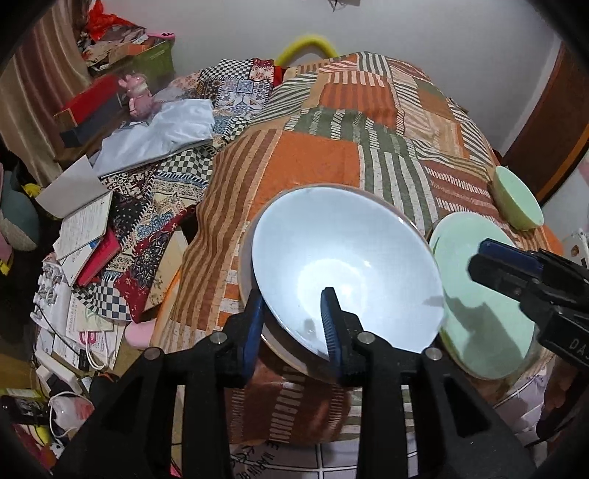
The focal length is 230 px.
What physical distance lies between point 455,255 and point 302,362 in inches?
7.72

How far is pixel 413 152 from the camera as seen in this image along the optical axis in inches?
12.79

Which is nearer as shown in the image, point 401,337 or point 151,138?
point 401,337

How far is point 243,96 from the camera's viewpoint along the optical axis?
0.776m

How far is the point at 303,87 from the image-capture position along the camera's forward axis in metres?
0.489

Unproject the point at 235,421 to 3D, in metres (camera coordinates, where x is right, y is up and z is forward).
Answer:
(-0.044, -0.135, 0.121)

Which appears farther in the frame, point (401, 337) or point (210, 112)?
point (210, 112)

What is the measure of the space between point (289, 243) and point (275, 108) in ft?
1.413

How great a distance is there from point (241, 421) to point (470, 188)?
0.429 meters

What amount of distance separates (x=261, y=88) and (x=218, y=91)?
0.177 metres

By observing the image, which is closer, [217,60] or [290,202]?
[290,202]

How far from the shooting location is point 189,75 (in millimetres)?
774

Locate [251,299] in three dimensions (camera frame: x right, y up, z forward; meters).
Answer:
(-0.022, -0.030, 0.108)

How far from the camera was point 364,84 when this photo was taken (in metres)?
0.457

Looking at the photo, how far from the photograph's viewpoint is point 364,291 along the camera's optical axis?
0.168 meters

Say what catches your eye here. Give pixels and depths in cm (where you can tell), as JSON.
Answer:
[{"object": "beige plate", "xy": [245, 265], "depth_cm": 12.9}, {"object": "quilt", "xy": [331, 155], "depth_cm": 28.9}, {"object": "mint green plate", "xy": [482, 313], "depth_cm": 16.4}, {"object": "pale blue bowl", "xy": [346, 265], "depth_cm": 17.8}, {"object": "small green bowl", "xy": [517, 199]}]

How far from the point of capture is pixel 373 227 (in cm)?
18.5

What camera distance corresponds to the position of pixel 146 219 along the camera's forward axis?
46.1 centimetres
